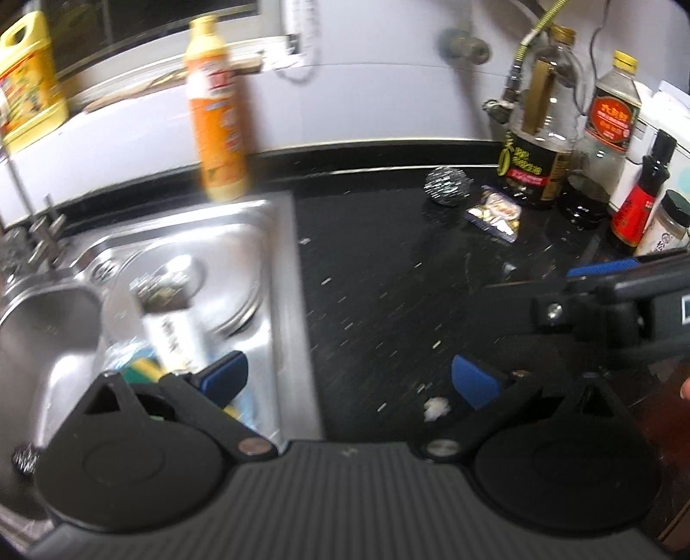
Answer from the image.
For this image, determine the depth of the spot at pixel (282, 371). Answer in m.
Approx. 0.24 m
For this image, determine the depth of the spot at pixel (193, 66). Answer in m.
Approx. 0.27 m
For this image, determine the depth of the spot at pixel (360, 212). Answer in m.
Approx. 0.39 m
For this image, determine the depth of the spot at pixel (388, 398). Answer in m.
Approx. 0.23 m
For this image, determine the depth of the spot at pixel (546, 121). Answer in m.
Approx. 0.33 m
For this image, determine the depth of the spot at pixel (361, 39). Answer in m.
Approx. 0.33 m
